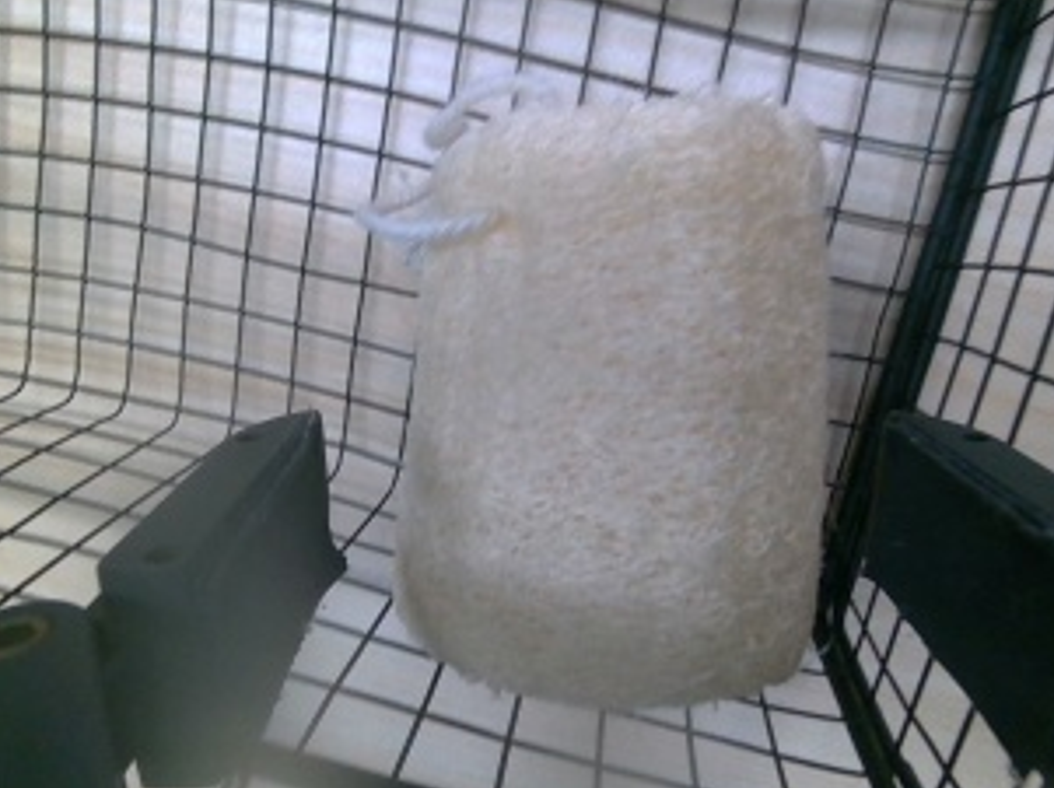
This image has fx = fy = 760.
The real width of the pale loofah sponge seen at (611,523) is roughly 56 millimeters.
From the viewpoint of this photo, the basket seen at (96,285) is 173 millimeters away.
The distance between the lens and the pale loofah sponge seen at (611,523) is 96 millimeters.
